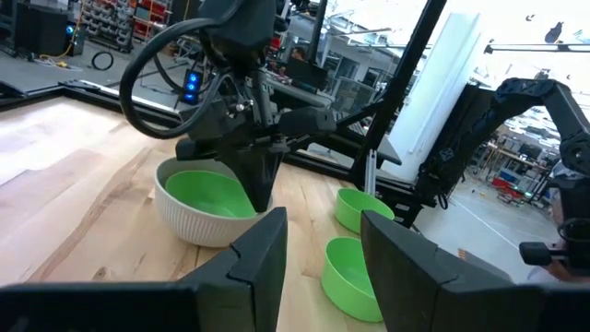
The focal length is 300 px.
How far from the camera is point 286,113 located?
31.1cm

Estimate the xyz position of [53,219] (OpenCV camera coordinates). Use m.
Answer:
(-0.269, 0.055, 0.324)

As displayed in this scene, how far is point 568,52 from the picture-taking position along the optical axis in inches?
116.59

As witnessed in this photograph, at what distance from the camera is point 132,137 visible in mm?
577

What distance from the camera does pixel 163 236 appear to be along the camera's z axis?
366mm

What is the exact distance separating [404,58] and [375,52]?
3.72m

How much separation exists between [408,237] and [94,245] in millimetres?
345

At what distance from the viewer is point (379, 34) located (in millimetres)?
3991

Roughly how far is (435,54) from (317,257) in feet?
11.14

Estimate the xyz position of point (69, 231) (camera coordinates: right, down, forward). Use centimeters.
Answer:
(-24.5, 6.6, 31.8)

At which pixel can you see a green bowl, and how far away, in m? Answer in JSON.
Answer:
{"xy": [207, 195], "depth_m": 0.431}

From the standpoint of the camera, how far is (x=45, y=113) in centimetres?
53.4

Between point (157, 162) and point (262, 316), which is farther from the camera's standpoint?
point (157, 162)

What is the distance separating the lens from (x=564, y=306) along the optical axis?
0.116 feet

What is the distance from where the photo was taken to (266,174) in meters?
0.34

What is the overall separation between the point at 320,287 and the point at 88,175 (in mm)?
359

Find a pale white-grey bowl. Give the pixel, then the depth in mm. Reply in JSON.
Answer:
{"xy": [198, 221], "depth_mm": 318}

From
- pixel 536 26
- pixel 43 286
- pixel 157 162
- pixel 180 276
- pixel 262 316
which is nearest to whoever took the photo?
pixel 43 286

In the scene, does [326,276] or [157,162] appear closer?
[326,276]
